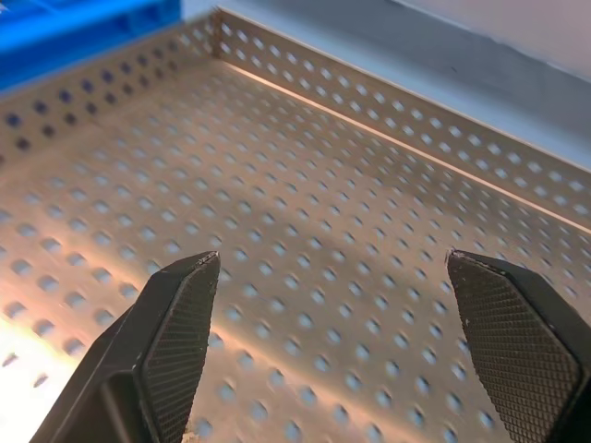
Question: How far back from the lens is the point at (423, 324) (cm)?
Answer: 21.0

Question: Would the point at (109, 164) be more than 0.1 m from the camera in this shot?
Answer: Yes

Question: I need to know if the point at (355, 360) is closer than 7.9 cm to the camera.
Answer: No

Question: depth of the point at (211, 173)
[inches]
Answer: 9.9

